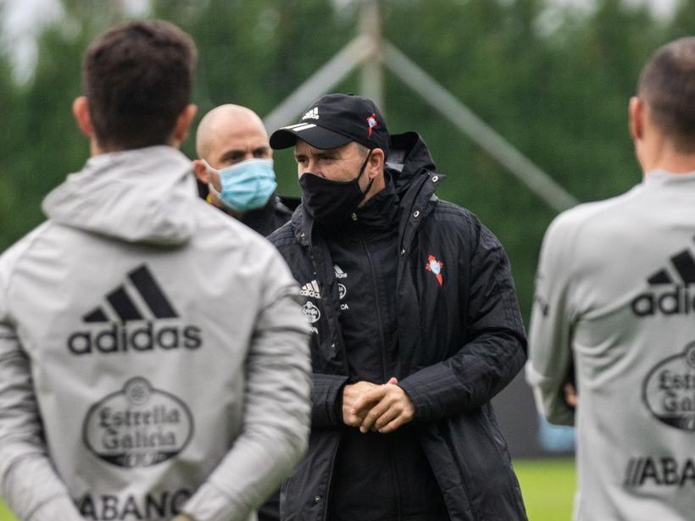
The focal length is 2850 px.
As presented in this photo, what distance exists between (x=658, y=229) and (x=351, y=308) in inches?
115

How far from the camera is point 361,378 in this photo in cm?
988

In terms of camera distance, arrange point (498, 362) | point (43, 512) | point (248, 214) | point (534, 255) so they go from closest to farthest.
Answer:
point (43, 512), point (498, 362), point (248, 214), point (534, 255)

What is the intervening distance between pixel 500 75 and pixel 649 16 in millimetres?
4660

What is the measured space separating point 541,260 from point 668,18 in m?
50.1

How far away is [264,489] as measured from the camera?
659cm

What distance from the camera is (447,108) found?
1739 inches

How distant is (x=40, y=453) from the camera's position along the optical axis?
21.5 feet

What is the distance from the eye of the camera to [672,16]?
5699 cm

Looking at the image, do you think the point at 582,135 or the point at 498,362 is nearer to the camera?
the point at 498,362

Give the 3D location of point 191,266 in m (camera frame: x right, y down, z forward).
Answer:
(-0.36, 0.01, 6.63)

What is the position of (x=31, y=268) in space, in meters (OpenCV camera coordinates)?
(-0.73, 0.02, 6.60)

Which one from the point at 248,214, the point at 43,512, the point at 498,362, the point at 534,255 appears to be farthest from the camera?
the point at 534,255

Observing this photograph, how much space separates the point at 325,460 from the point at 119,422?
3266 millimetres

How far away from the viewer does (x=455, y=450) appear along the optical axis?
9677 mm

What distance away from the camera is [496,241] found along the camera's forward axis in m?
10.3

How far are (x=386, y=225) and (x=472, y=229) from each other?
319mm

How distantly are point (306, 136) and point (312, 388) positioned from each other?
94cm

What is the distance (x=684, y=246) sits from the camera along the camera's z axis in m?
7.05

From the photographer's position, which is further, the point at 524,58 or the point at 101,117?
the point at 524,58

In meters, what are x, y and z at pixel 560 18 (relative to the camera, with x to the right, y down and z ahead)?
(4.15, -4.71, 55.32)

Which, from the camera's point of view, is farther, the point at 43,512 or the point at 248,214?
the point at 248,214

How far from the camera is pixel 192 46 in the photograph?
22.2 feet
